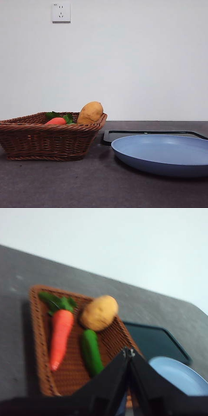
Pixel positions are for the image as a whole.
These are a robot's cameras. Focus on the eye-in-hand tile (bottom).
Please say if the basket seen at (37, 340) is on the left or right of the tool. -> Left.
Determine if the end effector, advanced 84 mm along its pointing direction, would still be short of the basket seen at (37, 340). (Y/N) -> Y.
